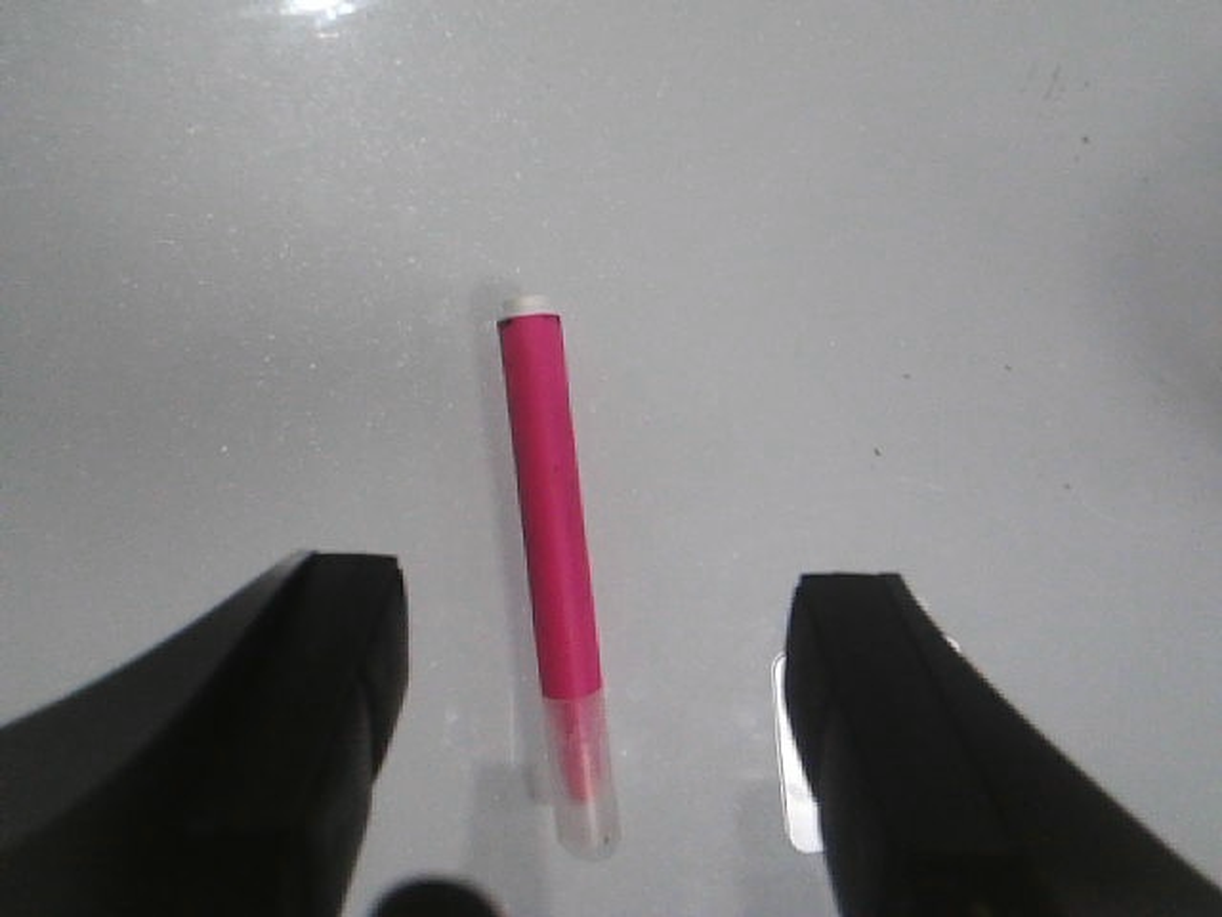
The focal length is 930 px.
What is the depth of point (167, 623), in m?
0.227
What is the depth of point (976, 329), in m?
0.257
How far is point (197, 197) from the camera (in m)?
0.232
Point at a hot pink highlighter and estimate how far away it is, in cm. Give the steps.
Pixel: (531, 339)
Edge pixels: (527, 296), (590, 856)
Size in pixels = sqrt((590 - 527)^2 + (856 - 296)^2) = 564 px
Real size ≈ 14.2 cm
Distance from the camera = focal length * real size / size in pixels = 930 * 14.2 / 564 = 23.4 cm
